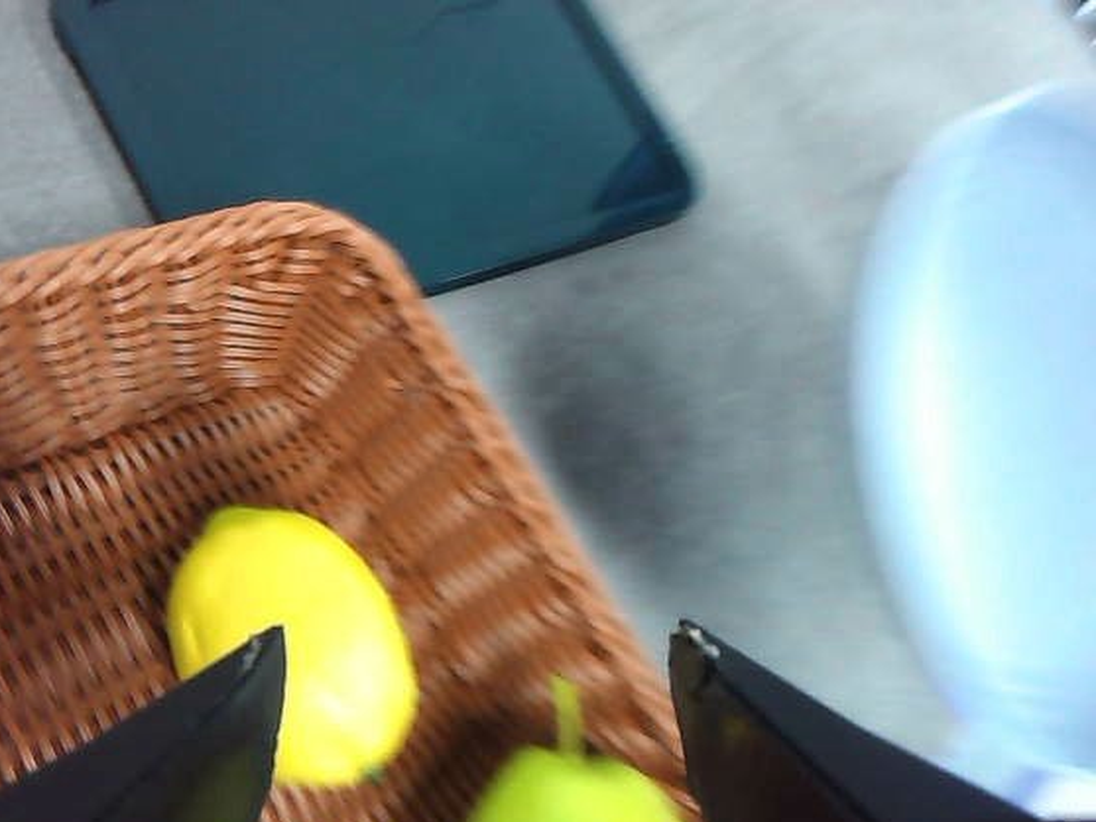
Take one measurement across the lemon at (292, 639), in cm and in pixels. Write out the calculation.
Actual size ≈ 7.7 cm
Edge pixels: (199, 539), (395, 751)
Apparent size = sqrt((395 - 199)^2 + (751 - 539)^2) = 289 px
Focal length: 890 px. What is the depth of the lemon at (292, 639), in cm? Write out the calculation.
Distance from the camera = focal length * actual size / apparent size = 890 * 7.7 / 289 = 23.7 cm
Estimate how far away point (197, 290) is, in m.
0.274
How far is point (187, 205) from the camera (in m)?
0.329
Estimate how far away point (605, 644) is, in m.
0.267
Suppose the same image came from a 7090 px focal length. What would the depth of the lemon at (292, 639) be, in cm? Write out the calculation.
Distance from the camera = focal length * actual size / apparent size = 7090 * 7.7 / 289 = 188.9 cm
